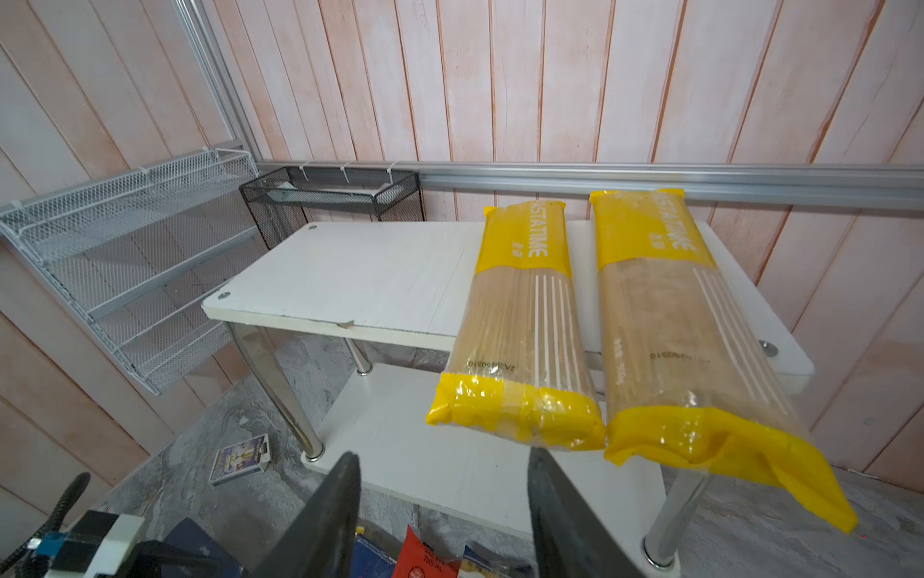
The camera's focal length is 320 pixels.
**How far ahead, along the approach direction, is the yellow PASTATIME bag seen at <698, 404> from the gripper fingers? Use a full sentence.**
Along the gripper's pointing direction, the yellow PASTATIME bag seen at <698, 404> lies ahead of the fingertips by 4.3 centimetres.

**The yellow PASTATIME bag seen at <698, 404> is on the left or the right of the end effector? Use a full sentence.**
Relative to my fingers, the yellow PASTATIME bag seen at <698, 404> is on my right.

